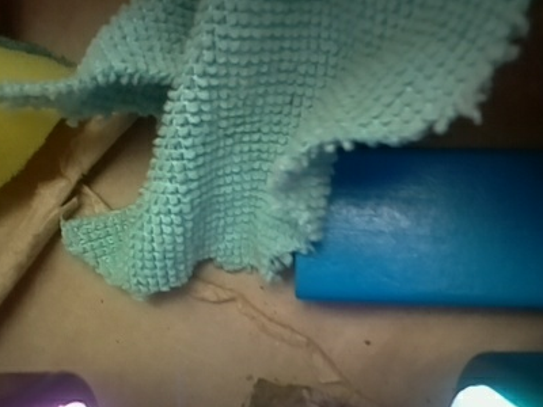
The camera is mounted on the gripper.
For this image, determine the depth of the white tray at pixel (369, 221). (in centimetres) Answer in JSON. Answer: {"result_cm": null}
Need depth of point (409, 193) from the camera. (in centimetres) Answer in JSON. Answer: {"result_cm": 8.2}
Using depth, how far is point (202, 369) from the light blue cloth at pixel (306, 73) (centimetres)? Answer in JSON. Answer: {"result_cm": 6.6}
What's the distance from my viewpoint to point (202, 38) (centimetres)? Answer in JSON. Answer: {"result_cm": 7.2}
